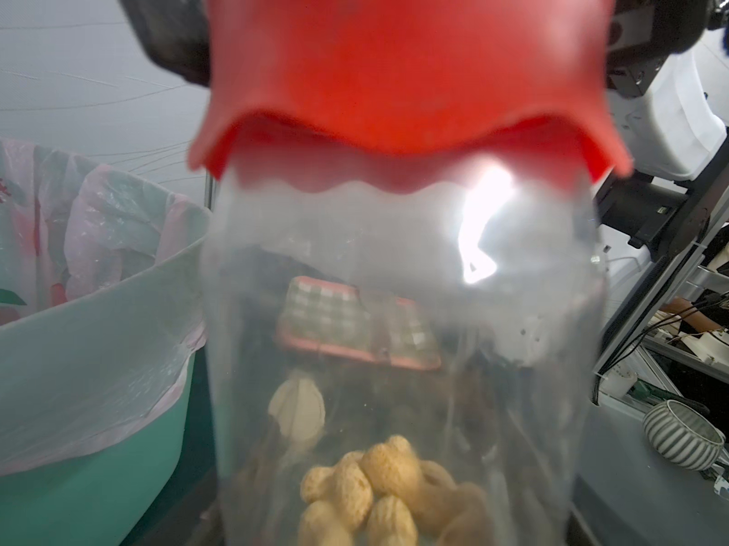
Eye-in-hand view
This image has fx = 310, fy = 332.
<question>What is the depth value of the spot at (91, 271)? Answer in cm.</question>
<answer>approx. 27.5 centimetres</answer>
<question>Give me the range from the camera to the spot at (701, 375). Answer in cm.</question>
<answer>approx. 89.4 centimetres</answer>
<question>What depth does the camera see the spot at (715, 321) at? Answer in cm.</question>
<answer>approx. 90.4 centimetres</answer>
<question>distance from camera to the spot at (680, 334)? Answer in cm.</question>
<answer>approx. 96.2 centimetres</answer>
